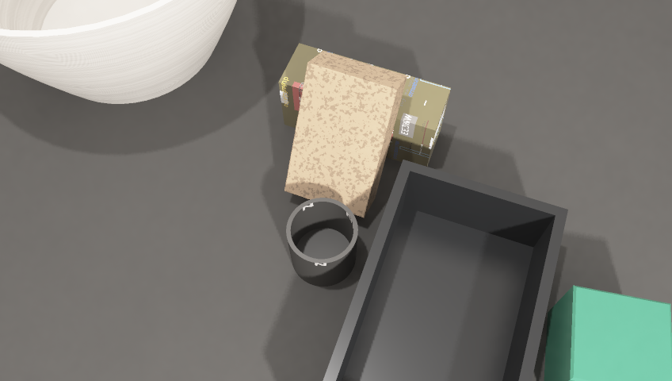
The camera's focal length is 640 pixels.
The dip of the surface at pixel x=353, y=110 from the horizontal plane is 56 degrees.
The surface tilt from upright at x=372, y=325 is 90 degrees.
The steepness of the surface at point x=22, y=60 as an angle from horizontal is 74 degrees.
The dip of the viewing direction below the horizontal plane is 62 degrees.
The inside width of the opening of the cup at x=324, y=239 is 41 mm.
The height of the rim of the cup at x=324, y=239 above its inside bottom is 41 mm.
